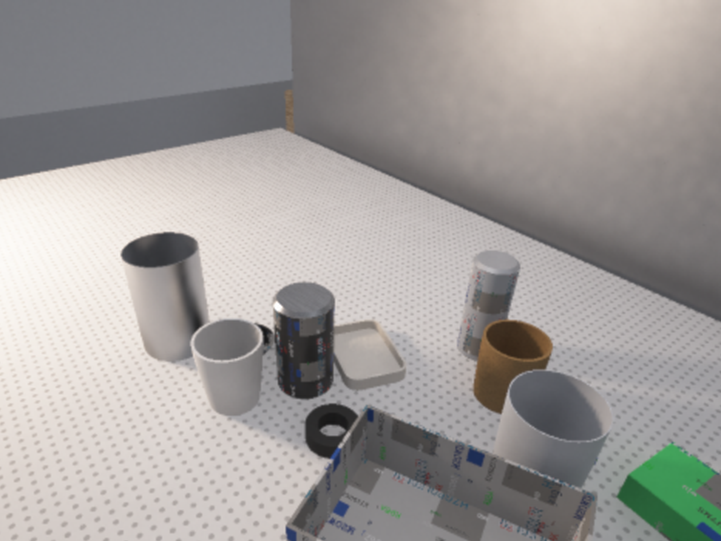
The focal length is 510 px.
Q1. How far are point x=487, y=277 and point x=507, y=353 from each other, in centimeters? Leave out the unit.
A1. 10

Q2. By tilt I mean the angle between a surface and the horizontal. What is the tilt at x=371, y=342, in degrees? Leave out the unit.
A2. 1

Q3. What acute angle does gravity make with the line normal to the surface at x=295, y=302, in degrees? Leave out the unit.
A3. 0

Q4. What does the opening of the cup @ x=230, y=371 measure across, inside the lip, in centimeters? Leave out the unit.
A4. 7

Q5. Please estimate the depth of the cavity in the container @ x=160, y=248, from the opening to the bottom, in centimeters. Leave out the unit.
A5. 13

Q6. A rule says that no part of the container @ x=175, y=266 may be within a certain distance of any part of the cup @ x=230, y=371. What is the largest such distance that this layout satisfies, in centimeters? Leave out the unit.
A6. 6

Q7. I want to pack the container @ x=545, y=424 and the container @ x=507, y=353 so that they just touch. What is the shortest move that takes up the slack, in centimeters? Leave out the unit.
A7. 5

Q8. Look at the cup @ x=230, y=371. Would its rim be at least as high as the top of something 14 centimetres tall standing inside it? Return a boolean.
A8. False

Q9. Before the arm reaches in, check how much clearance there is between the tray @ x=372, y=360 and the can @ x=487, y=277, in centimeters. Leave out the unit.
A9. 8

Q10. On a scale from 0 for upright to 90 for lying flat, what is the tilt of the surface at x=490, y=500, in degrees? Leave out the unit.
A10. 0

